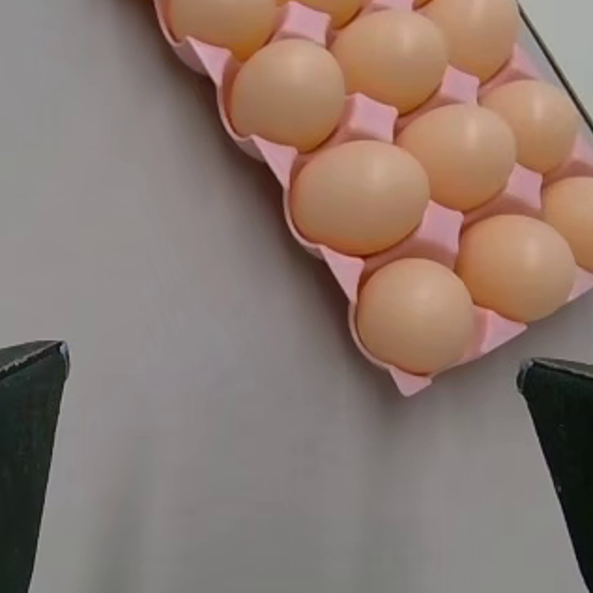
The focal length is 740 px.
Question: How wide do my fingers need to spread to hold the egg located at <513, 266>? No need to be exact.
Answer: 0.04 meters

